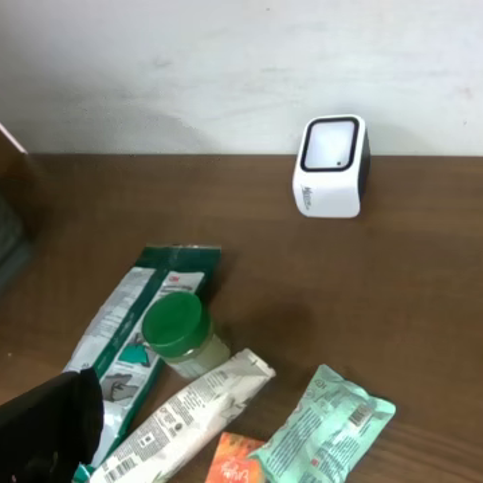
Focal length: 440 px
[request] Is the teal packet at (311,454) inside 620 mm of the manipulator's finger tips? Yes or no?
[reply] yes
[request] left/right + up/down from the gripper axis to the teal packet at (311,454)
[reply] 6 mm right, then 242 mm down
